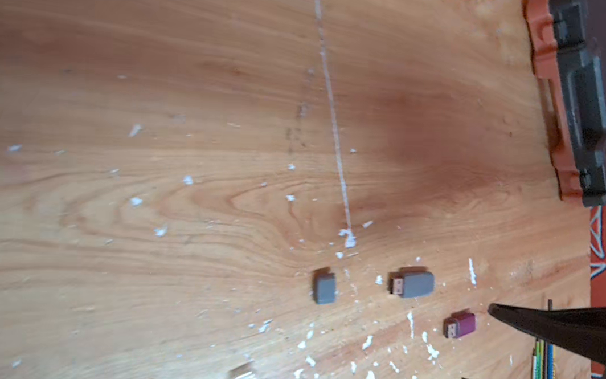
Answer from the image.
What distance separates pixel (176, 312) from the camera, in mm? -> 196
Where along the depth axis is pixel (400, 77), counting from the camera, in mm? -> 303
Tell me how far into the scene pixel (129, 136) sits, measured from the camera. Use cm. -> 18.8
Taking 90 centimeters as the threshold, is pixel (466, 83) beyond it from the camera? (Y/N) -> N
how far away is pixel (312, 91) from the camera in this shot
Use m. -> 0.252
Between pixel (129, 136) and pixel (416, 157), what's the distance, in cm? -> 21.4
